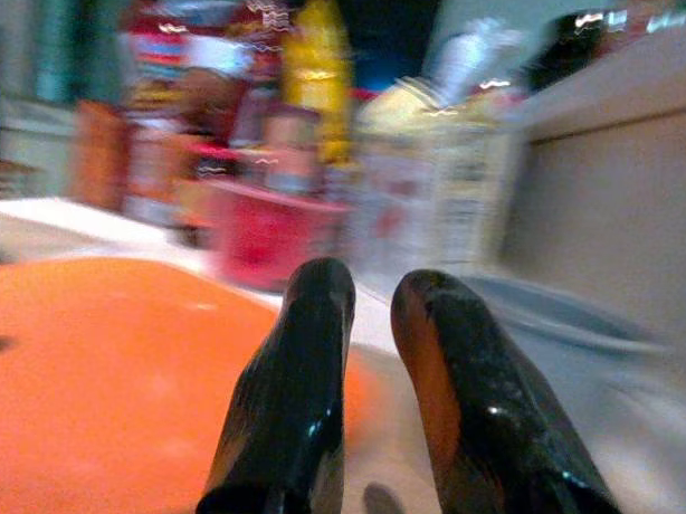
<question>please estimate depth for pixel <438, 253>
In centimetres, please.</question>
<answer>41.9 centimetres</answer>
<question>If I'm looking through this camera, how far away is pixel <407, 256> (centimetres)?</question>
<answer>42.5 centimetres</answer>
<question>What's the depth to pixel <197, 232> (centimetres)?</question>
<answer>48.5 centimetres</answer>
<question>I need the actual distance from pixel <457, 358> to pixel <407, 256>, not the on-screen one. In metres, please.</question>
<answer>0.360 metres</answer>
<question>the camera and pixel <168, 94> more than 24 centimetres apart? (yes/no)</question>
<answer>yes</answer>
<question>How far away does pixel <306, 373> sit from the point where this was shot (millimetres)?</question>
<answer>63 millimetres</answer>
